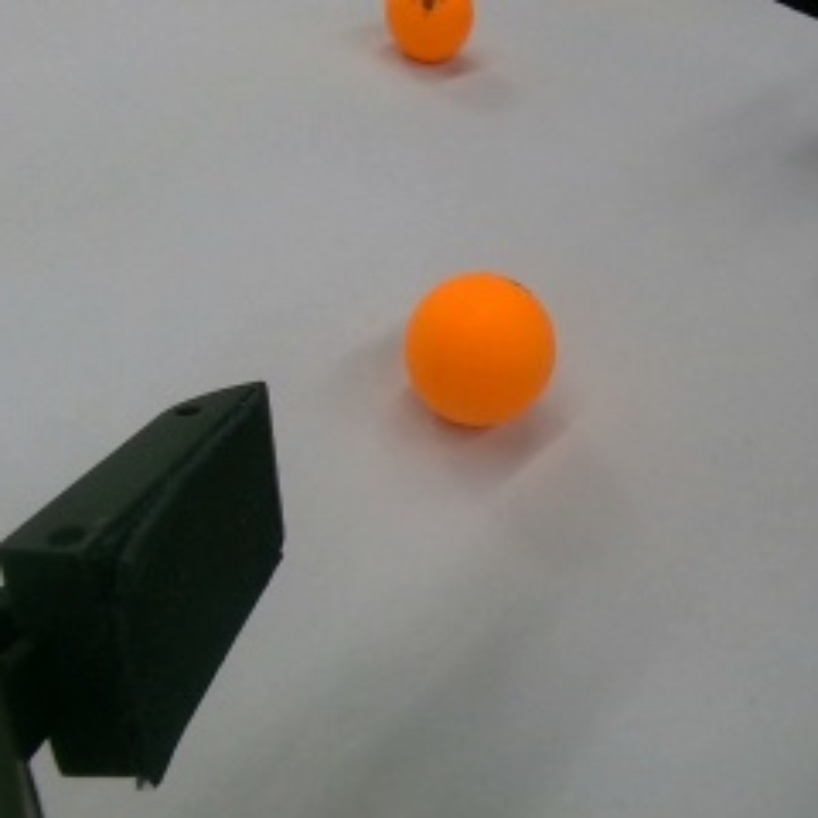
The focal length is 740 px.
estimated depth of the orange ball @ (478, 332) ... 7.3 in
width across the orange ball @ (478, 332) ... 1.5 in
